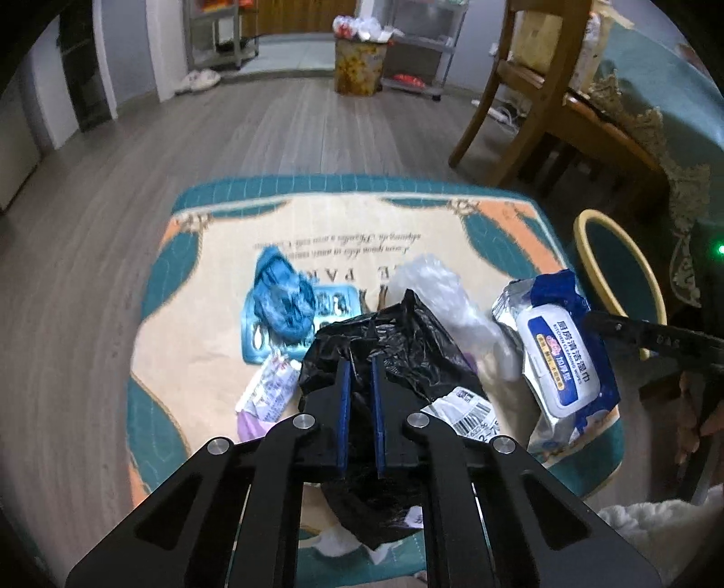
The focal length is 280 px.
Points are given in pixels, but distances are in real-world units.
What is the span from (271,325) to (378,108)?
1.125 metres

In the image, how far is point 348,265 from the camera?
0.261m

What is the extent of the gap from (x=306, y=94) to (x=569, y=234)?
121.4cm

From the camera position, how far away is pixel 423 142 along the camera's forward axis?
0.847 metres

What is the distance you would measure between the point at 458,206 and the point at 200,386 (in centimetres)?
34.0

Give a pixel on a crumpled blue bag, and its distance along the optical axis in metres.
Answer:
(283, 292), 0.193 metres

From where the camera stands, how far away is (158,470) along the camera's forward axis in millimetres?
142

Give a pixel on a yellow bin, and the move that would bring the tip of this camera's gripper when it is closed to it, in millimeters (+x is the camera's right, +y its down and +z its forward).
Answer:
(360, 68), offset (-13, -1009, 752)

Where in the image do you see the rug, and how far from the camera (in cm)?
(217, 344), 20.4 cm

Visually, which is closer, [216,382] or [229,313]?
[216,382]

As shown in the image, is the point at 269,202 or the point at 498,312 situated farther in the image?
the point at 269,202

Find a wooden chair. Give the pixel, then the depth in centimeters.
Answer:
(534, 130), 36.0 centimeters

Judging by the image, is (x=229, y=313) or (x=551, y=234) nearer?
(x=229, y=313)

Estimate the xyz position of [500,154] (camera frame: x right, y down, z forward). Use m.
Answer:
(0.551, -0.582, 0.917)

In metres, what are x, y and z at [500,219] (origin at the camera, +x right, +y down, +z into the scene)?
(0.180, -0.105, 0.326)

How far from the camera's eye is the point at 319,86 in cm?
107.0

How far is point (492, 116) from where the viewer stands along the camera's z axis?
1157 millimetres

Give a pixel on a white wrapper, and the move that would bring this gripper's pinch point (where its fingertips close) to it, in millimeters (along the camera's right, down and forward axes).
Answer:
(272, 385), offset (-66, 28, 58)

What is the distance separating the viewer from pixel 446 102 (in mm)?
1147

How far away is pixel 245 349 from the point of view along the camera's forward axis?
203mm

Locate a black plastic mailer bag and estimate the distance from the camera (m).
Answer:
(398,344), 0.141 m

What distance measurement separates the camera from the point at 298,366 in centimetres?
20.3

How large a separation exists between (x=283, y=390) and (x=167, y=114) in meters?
1.483
